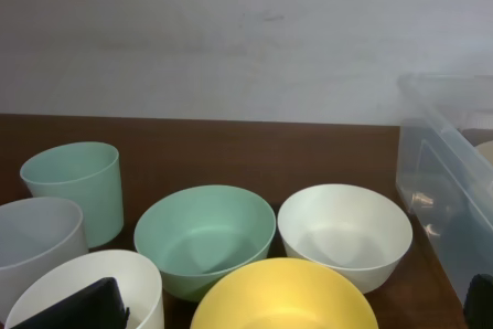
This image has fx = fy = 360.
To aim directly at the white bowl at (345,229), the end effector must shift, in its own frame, down.
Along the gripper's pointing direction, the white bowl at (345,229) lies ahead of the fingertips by 0.242 metres.
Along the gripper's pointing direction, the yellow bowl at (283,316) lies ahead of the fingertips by 0.132 metres.
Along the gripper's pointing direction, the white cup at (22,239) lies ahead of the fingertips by 0.152 metres.
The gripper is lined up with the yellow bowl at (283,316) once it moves 0.011 metres left and 0.157 metres down.
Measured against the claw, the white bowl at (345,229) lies right.
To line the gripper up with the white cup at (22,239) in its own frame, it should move 0.214 metres left and 0.098 metres down.
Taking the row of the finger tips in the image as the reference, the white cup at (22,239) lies above it.
